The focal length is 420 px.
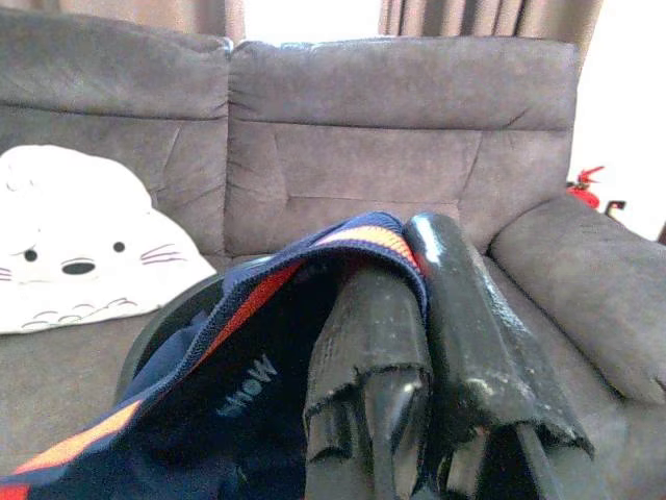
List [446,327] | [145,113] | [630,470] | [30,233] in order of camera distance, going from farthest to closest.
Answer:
1. [145,113]
2. [630,470]
3. [30,233]
4. [446,327]

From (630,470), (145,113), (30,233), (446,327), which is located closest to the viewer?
(446,327)

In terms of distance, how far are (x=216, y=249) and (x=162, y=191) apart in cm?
18.1

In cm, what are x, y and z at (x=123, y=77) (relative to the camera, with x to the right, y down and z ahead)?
(-47.6, -38.0, 94.2)

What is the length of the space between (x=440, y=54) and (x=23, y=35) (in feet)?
3.08

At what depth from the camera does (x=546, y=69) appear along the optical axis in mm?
1023

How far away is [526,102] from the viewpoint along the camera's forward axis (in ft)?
3.37

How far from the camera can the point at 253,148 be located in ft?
3.28

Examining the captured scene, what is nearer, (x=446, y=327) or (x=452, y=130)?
(x=446, y=327)

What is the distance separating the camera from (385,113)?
1006 millimetres

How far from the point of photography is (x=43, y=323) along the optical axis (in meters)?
0.67

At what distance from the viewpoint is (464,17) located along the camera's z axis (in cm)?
120.3

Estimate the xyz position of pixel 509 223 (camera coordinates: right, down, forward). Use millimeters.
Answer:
(437, -57, 1054)

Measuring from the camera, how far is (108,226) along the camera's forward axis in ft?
2.22

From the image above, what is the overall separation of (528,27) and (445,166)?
580 mm

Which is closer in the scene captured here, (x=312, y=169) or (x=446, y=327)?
(x=446, y=327)

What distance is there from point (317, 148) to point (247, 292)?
0.94 m

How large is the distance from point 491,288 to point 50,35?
3.856 feet

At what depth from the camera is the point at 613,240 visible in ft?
2.90

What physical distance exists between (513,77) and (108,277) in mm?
980

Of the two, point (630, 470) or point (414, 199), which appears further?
point (414, 199)

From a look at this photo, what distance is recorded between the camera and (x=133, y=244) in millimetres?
702

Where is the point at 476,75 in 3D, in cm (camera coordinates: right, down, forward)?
(33.8, -40.8, 100.4)
